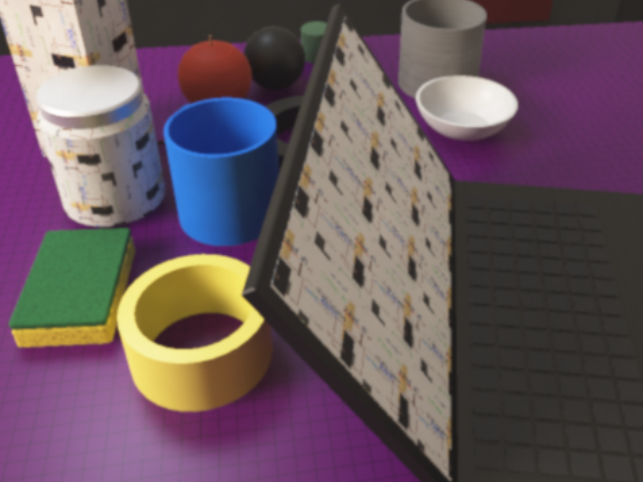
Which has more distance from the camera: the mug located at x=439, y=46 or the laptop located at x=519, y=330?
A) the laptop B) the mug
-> B) the mug
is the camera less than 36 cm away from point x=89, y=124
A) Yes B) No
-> B) No
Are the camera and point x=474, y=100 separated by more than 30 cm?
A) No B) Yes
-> B) Yes
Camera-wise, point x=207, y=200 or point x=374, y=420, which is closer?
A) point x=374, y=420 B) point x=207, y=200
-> A) point x=374, y=420
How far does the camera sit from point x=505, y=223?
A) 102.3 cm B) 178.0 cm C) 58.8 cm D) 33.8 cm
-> C) 58.8 cm
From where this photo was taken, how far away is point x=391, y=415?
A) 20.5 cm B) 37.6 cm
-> B) 37.6 cm
